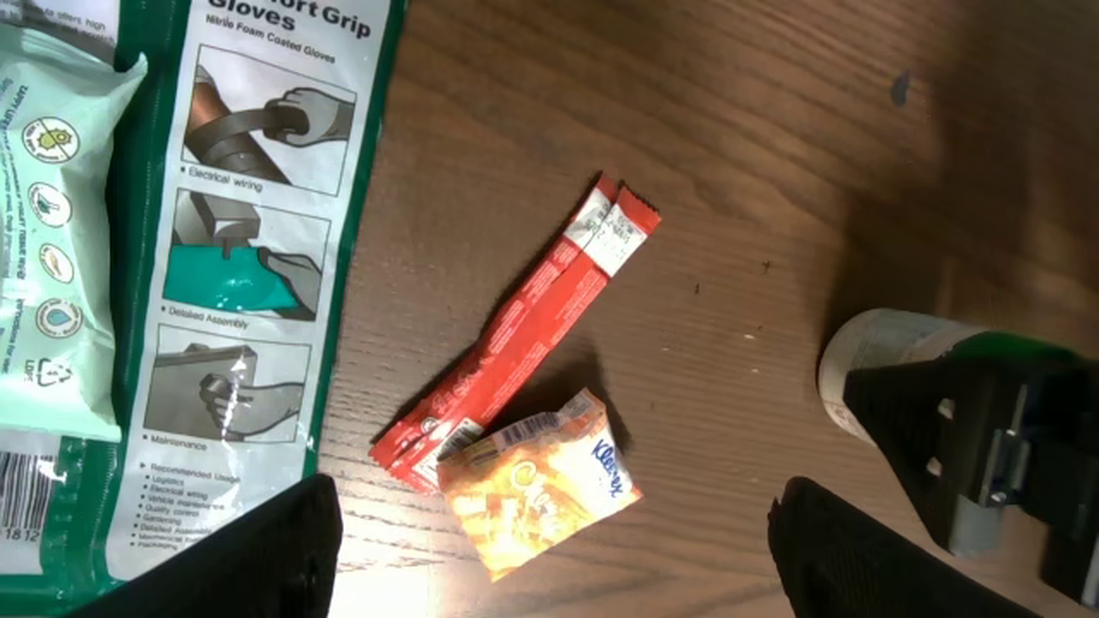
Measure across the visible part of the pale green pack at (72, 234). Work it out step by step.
True span ~ 12.3 cm
Edges: (72, 47), (72, 435)
Apparent span = 435 - 47 = 388 px
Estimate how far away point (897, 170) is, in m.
0.277
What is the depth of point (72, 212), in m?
0.161
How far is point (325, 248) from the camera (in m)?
0.205
